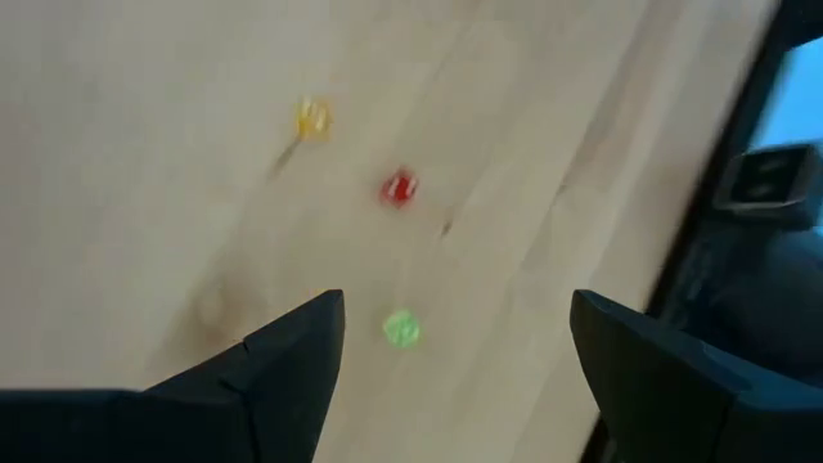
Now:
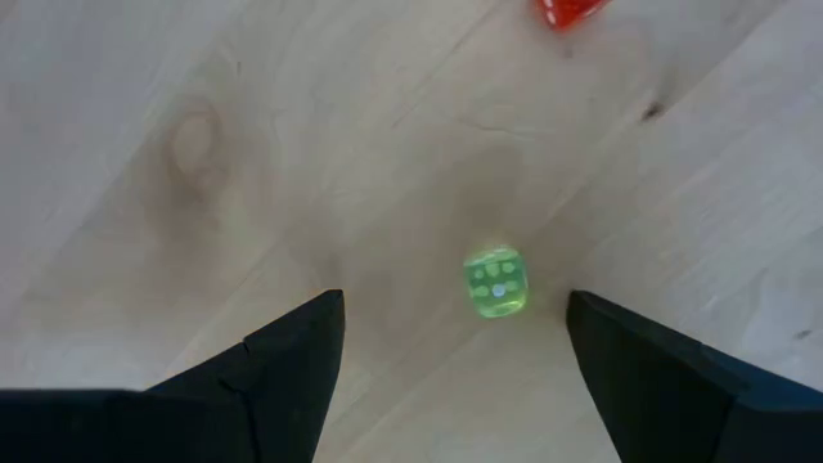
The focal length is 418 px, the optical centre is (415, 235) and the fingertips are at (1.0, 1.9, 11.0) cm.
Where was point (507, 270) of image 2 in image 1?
[406, 319]
